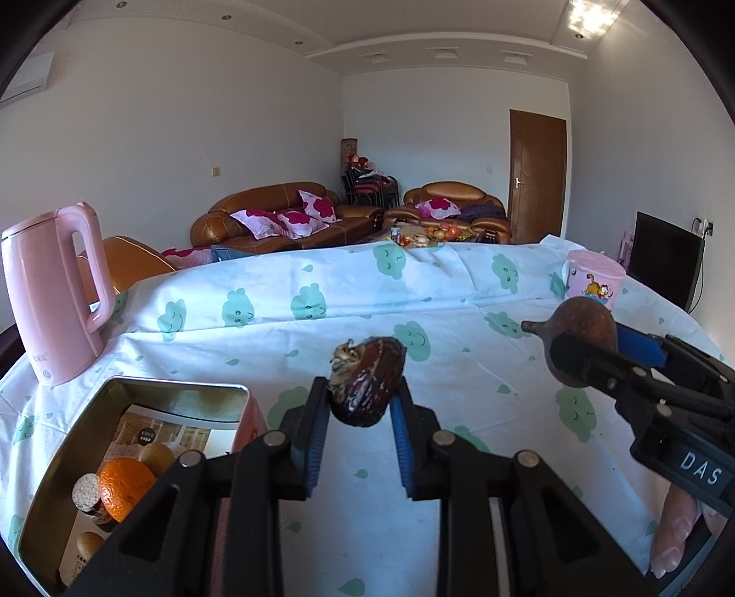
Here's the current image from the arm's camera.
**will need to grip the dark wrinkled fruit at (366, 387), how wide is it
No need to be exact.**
3 centimeters.

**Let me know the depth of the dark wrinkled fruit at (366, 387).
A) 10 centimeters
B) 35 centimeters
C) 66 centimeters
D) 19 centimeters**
A) 10 centimeters

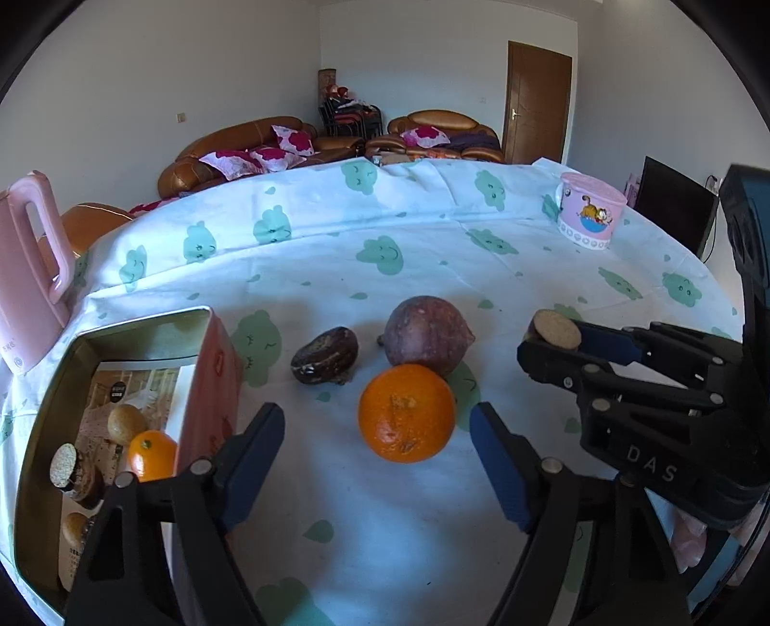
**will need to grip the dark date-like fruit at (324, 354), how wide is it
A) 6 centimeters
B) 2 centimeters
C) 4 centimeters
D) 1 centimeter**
C) 4 centimeters

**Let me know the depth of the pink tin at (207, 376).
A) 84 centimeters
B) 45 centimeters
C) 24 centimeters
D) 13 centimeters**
D) 13 centimeters

